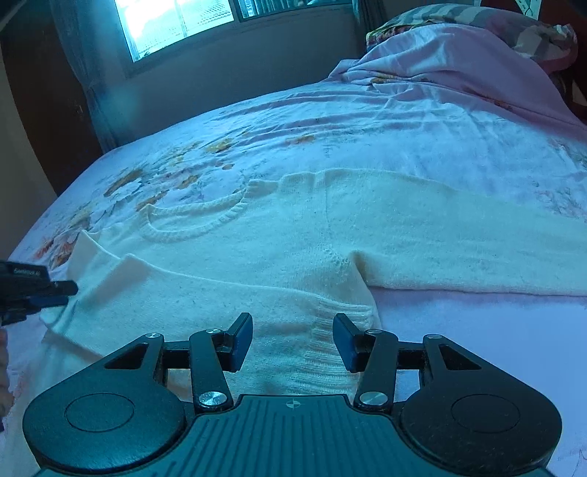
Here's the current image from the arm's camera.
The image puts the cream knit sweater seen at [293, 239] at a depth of 24.5 cm.
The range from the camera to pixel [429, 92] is 50.2 cm.
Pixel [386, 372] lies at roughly 6.8 cm from the camera.
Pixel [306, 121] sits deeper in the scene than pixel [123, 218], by 12.7 cm.
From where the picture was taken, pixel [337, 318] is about 12.6 cm away.
